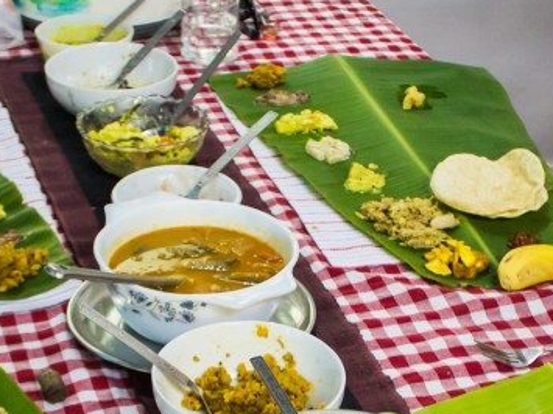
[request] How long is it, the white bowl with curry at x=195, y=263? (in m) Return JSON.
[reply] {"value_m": 0.18}
